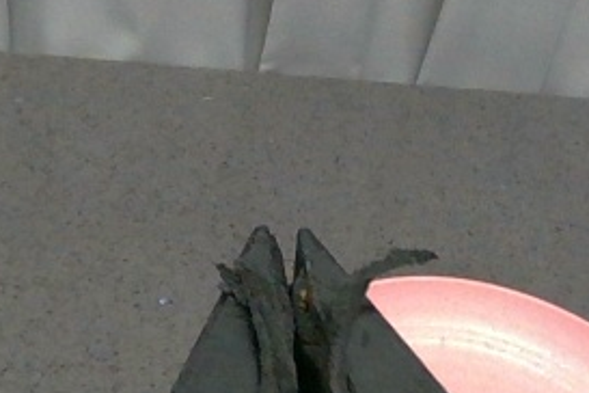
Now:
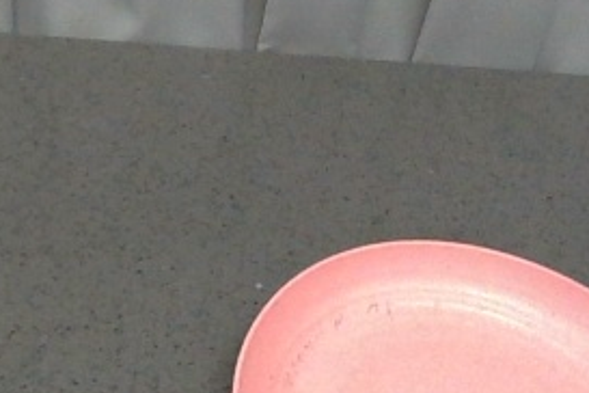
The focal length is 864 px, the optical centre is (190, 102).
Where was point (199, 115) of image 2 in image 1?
[199, 139]
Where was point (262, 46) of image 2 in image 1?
[263, 67]
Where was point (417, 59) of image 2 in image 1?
[422, 81]
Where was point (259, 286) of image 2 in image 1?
hidden
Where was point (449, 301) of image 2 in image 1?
[456, 339]
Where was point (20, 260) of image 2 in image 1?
[13, 292]
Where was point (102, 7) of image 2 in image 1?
[101, 26]
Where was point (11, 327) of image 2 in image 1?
[4, 364]
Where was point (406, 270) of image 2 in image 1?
[411, 307]
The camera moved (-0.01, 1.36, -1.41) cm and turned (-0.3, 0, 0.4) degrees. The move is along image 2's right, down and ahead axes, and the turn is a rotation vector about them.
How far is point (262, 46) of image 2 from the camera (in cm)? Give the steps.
Match in image 1: (263, 67)
Lens distortion: small
Without the rotation = (263, 67) rotated by (0.3, 0, -0.4) degrees = (263, 62)
Disparity in y = 62 - 46 = 16 px
Pixels from centre = 62 - 102 = -40 px
Depth = (focal length * move down - pixels from centre * move ahead) / disparity = (864 * 1.36 - (-40) * (-1.41)) / 16 = (1175.04 - 56.4) / 16 = 1118.64 / 16 = 69.9 cm
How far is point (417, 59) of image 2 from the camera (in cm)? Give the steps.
Match in image 1: (422, 81)
Lens distortion: small
Without the rotation = (422, 81) rotated by (0.3, 0, -0.4) degrees = (422, 75)
Disparity in y = 75 - 59 = 16 px
Pixels from centre = 75 - 102 = -27 px
Depth = (focal length * move down - pixels from centre * move ahead) / disparity = (864 * 1.36 - (-27) * (-1.41)) / 16 = (1175.04 - 38.07) / 16 = 1136.97 / 16 = 71.1 cm
